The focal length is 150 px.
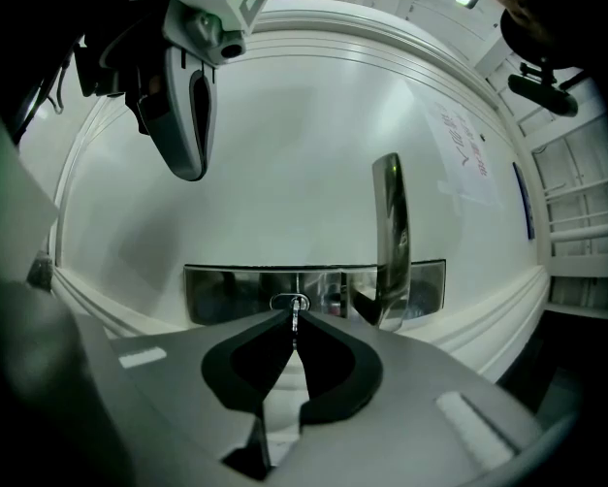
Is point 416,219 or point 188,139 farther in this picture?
point 416,219

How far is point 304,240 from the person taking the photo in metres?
0.155

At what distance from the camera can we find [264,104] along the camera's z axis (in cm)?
15.8

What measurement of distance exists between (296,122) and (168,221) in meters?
0.215

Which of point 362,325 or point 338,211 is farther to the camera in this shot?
point 338,211

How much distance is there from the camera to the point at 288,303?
0.137 m

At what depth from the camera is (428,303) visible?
0.494 ft

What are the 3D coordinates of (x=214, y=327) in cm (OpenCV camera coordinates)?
(-4.5, 4.3, 6.2)

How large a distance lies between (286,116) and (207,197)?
0.151 m

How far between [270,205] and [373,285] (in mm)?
138

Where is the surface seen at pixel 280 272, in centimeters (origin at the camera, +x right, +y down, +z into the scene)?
(-2.3, 2.8, 14.2)

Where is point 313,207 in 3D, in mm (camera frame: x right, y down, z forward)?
(11, -40, 157)

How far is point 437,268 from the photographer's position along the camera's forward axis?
152 millimetres

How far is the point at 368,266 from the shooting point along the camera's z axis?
0.155 meters

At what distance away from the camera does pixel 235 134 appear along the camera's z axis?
0.158m

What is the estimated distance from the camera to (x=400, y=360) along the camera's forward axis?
4.4 centimetres

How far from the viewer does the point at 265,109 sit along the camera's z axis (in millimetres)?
159

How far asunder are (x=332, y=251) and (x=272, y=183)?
0.332ft

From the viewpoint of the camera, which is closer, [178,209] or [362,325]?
[362,325]

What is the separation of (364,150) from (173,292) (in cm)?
30.5

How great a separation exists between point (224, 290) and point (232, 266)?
0.090 ft
